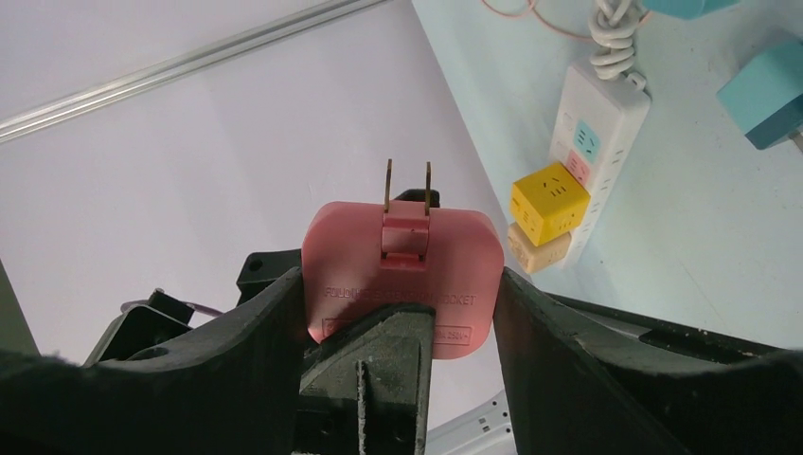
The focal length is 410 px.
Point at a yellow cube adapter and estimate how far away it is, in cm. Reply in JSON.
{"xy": [550, 199], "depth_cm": 43.0}
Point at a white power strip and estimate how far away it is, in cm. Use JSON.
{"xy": [603, 108], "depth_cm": 35.0}
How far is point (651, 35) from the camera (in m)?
0.31
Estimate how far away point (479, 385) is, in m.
0.85
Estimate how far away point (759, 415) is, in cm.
4.1
